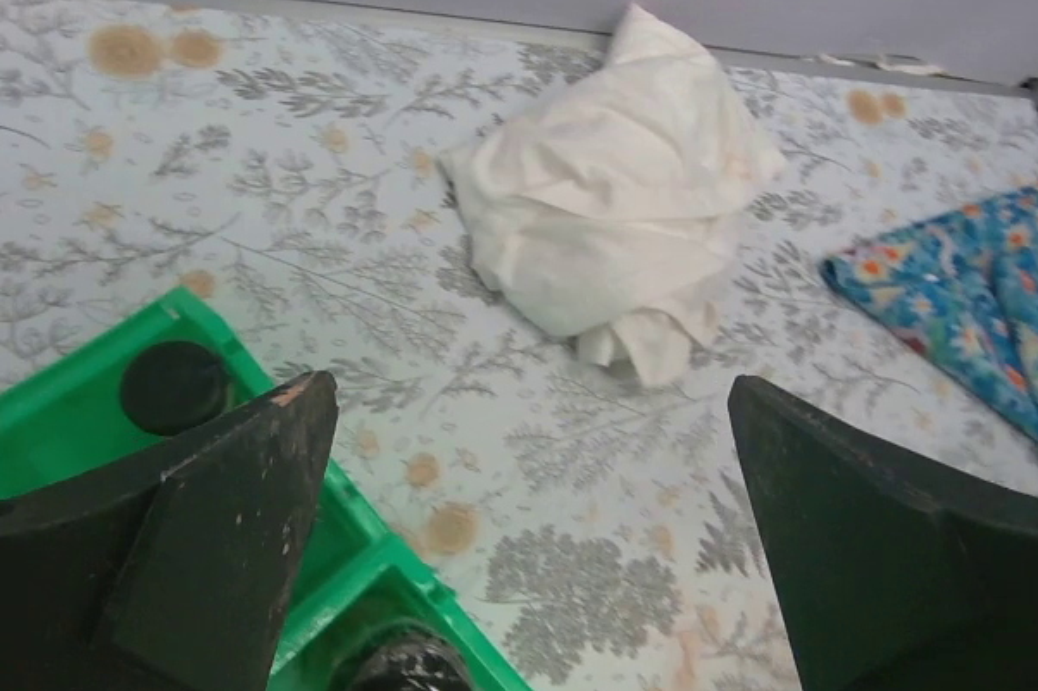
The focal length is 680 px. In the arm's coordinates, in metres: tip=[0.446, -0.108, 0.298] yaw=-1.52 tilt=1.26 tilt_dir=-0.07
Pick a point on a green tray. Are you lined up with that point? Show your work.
Green tray: at (362, 581)
Going straight down, the gripper lands at: (379, 496)
Offset right in the image ≈ -0.013 m
Offset up in the image ≈ -0.044 m
Image right, in the arm's axes = (cos(yaw), sin(yaw)) = (cos(-1.52), sin(-1.52)) = (0.051, -0.999)
Image up, in the arm's axes = (-sin(yaw), cos(yaw)) = (0.999, 0.051)
Move = offset right × image right + offset up × image up = -0.013 × (0.051, -0.999) + (-0.044) × (0.999, 0.051) = (-0.045, 0.011) m
Goal = tip + move = (0.446, -0.108) + (-0.045, 0.011) = (0.401, -0.097) m
Distance to move = √((-0.045)² + 0.011²) = 0.046 m
Lined up (within 0.02 m)? 0.046 ≥ 0.02, so no
